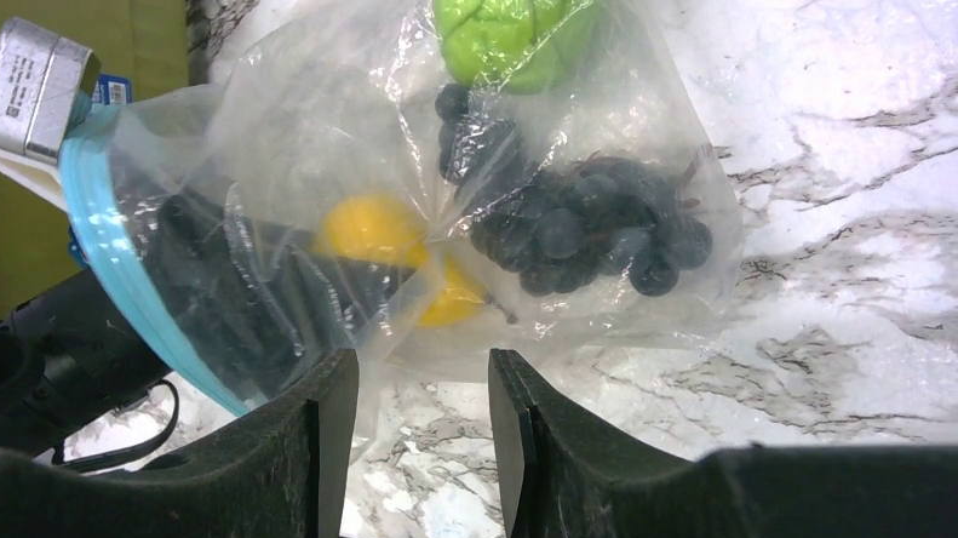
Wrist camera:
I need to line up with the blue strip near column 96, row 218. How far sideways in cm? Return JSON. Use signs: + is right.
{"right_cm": -10.7}

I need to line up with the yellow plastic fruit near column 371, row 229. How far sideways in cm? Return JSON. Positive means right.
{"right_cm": -2.3}

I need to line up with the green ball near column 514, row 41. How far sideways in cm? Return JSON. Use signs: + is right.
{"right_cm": 3.3}

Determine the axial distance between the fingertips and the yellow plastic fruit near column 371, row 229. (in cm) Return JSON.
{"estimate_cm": 7.1}

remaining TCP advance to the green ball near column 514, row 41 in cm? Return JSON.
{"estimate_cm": 11.8}

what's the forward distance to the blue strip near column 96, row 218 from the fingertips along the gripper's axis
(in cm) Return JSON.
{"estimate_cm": 4.6}

